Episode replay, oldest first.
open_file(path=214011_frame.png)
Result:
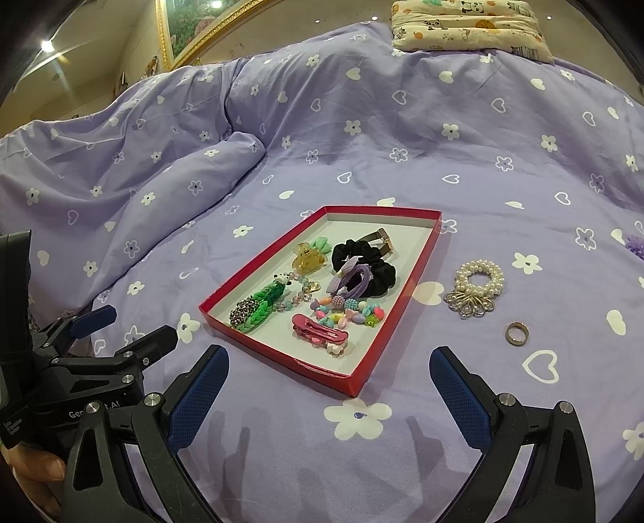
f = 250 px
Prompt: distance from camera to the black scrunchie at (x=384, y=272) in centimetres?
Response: 25.5 cm.

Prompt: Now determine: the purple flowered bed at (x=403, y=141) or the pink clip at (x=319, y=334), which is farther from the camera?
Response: The purple flowered bed.

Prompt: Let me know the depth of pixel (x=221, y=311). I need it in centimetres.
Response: 28.8 cm.

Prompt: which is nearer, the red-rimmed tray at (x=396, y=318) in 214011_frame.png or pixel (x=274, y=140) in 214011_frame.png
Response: The red-rimmed tray at (x=396, y=318) in 214011_frame.png.

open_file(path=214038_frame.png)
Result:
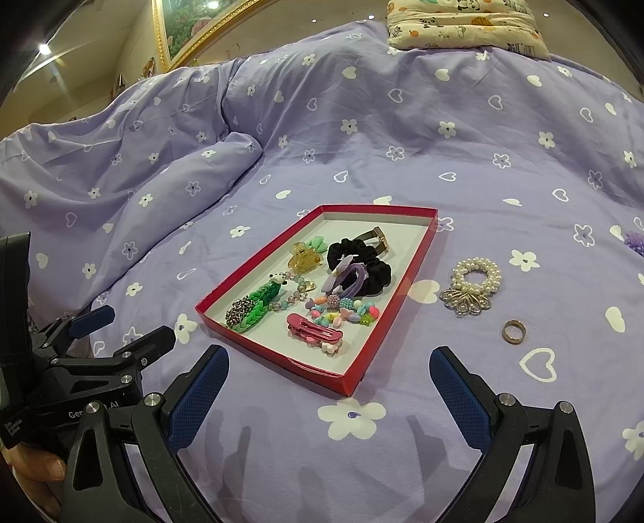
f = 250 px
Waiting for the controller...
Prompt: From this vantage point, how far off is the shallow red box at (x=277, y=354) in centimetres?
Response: 18.1 cm.

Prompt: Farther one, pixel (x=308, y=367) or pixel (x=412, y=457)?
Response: Pixel (x=308, y=367).

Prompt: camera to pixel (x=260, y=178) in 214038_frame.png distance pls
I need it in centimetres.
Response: 67.3 cm.

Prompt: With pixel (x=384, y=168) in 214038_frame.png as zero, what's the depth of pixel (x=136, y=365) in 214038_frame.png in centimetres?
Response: -39.2 cm.

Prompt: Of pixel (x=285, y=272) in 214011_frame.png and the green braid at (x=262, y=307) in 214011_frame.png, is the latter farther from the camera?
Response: No.

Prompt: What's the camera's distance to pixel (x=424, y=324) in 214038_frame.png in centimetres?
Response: 20.5 cm.

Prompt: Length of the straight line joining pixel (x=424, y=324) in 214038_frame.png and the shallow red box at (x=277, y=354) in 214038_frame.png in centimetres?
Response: 12.7 cm.

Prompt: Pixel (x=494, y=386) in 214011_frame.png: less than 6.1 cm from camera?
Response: No.

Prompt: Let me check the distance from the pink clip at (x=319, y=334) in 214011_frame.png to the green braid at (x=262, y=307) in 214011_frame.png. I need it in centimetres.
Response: 8.3 cm.

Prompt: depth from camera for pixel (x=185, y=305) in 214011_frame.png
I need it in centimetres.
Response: 31.3 cm.

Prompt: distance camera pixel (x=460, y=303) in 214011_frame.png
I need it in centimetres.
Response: 21.2 cm.

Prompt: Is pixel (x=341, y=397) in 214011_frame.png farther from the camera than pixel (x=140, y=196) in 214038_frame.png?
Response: No.

